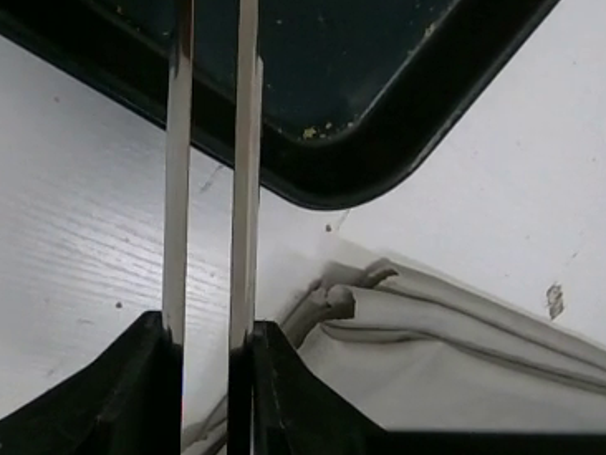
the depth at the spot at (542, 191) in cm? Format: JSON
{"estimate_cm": 32.1}
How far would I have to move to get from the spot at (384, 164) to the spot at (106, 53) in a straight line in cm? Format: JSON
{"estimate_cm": 10.8}
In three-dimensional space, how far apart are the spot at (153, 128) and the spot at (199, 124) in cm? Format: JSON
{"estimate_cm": 2.4}
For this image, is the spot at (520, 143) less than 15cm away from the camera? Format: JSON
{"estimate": false}
